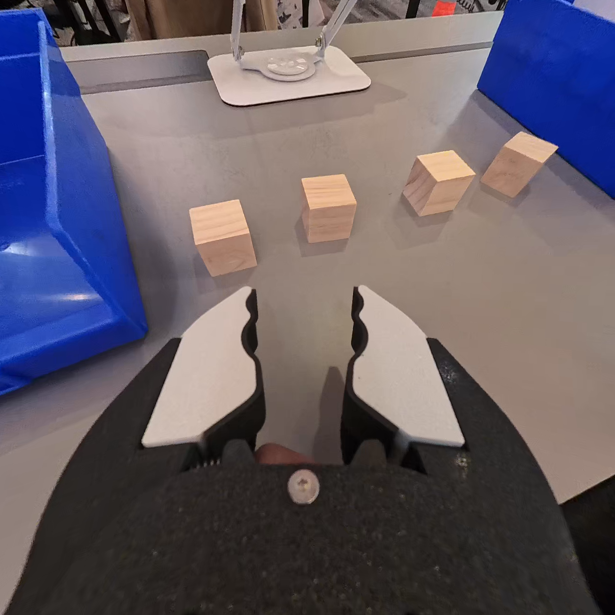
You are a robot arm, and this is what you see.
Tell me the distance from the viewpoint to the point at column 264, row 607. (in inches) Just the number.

1.4

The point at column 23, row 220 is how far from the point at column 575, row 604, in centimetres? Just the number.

38.1

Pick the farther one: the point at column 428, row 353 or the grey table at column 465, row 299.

grey table at column 465, row 299

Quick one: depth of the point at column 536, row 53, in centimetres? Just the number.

30.5

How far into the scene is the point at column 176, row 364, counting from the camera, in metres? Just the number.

0.081

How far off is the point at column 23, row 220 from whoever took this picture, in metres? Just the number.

0.236

